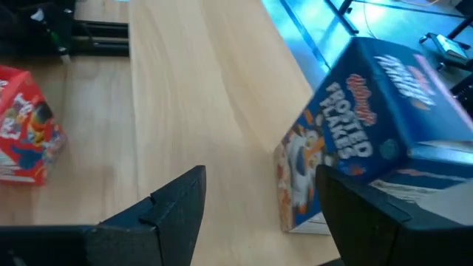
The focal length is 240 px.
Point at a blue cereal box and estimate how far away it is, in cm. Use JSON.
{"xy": [381, 126], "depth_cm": 9.8}
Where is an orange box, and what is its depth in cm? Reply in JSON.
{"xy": [32, 135], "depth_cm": 25.0}
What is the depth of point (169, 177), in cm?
18.1
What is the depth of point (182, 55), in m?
0.26
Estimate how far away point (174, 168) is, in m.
0.19
